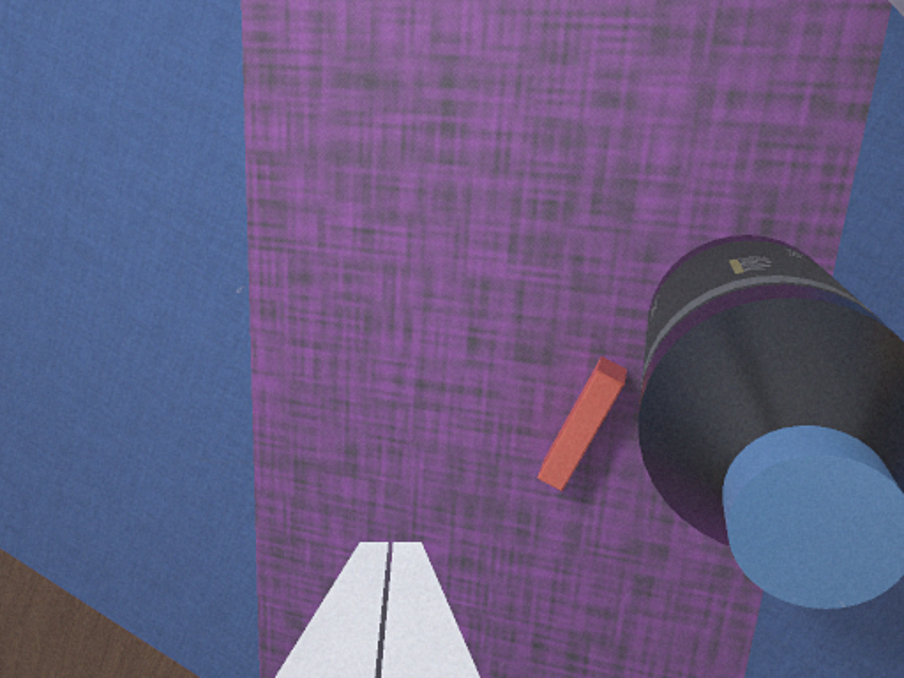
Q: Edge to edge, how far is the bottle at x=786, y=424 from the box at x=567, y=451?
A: 12 mm.
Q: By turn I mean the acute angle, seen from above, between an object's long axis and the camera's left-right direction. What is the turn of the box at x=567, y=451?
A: 66 deg.
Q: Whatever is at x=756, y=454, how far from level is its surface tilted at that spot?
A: 88 deg.
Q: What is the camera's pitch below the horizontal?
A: 67 deg.
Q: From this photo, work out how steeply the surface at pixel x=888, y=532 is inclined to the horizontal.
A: 0 deg.
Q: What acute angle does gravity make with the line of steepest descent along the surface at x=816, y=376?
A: 33 deg.
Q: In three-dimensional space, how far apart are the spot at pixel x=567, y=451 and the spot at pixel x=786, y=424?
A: 138 mm.
